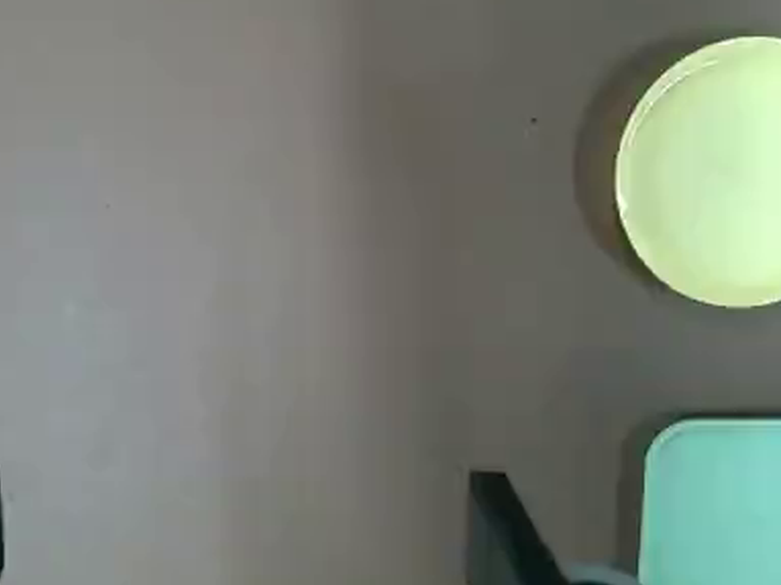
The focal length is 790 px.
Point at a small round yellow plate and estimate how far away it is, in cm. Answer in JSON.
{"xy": [751, 145], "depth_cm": 55.3}
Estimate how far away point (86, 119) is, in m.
0.543
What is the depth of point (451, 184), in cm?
55.4
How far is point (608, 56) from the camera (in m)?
0.548
